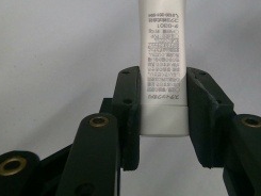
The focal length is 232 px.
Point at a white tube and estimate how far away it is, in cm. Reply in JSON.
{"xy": [163, 59], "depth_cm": 9.2}
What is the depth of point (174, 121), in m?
0.092
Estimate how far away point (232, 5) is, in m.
0.238
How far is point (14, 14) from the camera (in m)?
0.177
